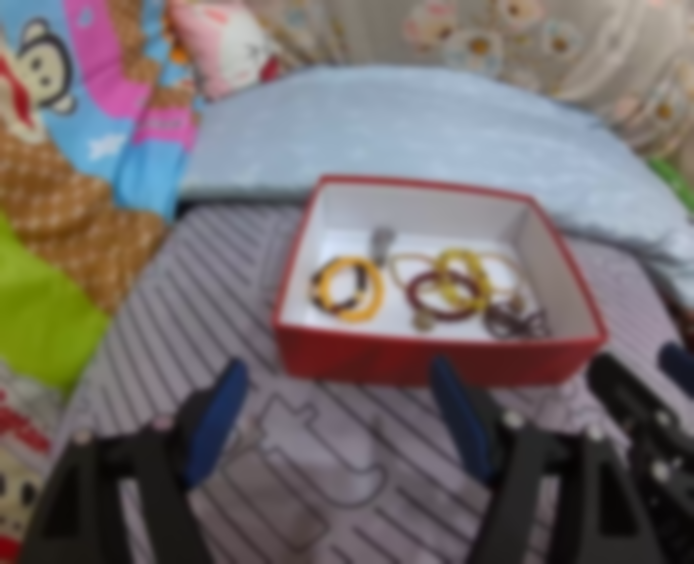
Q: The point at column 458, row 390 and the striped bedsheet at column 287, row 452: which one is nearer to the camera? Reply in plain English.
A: The closer one is the point at column 458, row 390.
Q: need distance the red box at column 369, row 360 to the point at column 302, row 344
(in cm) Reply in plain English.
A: That's roughly 4.2 centimetres.
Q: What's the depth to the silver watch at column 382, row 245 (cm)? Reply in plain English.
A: 28.8 centimetres or so.
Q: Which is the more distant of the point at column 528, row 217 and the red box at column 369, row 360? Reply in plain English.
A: My answer is the point at column 528, row 217.
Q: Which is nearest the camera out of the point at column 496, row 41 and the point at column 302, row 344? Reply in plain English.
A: The point at column 302, row 344 is nearer the lens.
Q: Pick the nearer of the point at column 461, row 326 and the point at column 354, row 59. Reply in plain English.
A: Looks like the point at column 461, row 326.
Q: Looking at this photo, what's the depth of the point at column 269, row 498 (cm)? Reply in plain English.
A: Roughly 15.1 centimetres.
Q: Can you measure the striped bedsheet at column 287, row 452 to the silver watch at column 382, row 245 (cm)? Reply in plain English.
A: ~19.8 centimetres
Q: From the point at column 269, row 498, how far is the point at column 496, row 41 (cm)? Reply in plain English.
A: That's roughly 120.9 centimetres.
